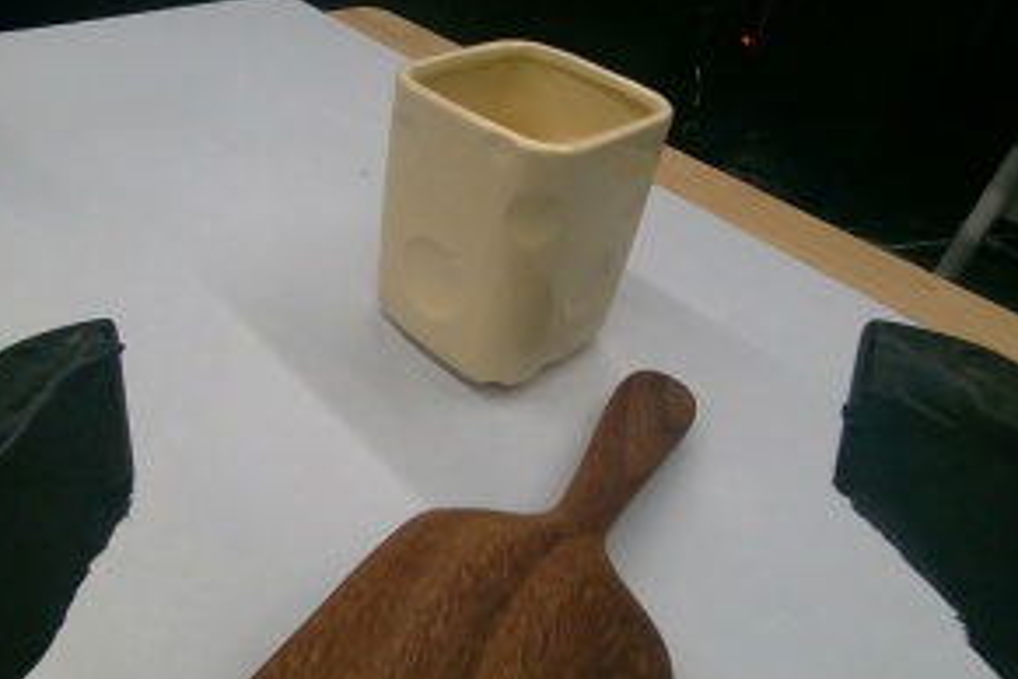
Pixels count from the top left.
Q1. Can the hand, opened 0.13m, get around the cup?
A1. Yes

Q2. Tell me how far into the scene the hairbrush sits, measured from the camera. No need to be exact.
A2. Approximately 0.18m

